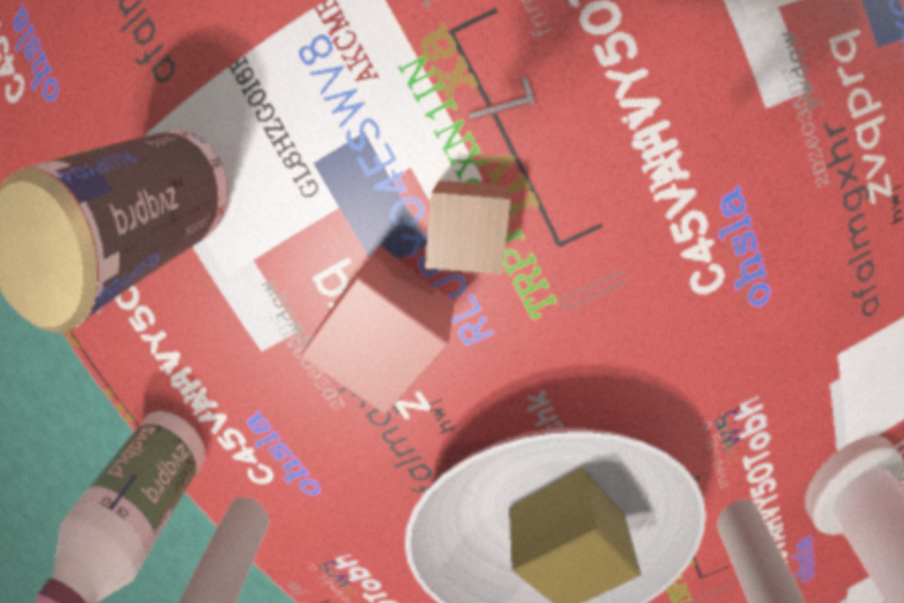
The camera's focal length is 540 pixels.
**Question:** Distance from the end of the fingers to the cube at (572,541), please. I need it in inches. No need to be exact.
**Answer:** 8 in

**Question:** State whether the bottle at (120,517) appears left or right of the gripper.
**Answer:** Left

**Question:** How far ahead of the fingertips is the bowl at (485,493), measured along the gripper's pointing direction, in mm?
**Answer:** 190 mm

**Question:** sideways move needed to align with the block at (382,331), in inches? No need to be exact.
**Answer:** Left by 2 in

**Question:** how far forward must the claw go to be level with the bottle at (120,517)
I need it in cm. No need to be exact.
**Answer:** 10 cm

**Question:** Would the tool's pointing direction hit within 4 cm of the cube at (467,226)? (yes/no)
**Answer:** Yes

